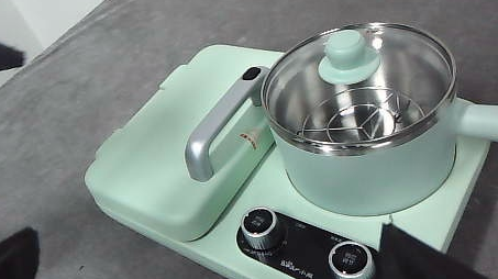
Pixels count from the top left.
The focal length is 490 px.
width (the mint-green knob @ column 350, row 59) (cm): 4.4
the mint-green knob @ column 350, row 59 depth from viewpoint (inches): 15.6
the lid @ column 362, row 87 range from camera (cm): 42.0
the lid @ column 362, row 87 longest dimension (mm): 154
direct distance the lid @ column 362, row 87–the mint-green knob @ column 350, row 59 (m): 0.035
